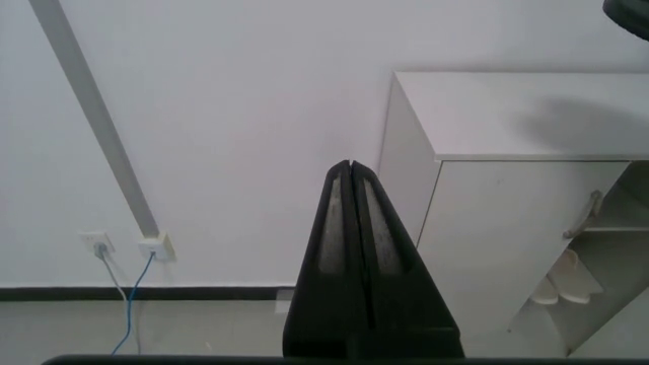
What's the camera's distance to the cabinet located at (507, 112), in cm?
45.4 centimeters
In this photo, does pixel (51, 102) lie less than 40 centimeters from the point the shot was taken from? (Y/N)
N
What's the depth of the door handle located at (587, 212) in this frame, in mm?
440 millimeters
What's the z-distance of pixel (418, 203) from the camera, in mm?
450 millimeters
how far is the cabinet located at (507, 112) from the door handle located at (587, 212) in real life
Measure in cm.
16.9 centimeters
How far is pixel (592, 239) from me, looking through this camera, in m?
0.721 meters
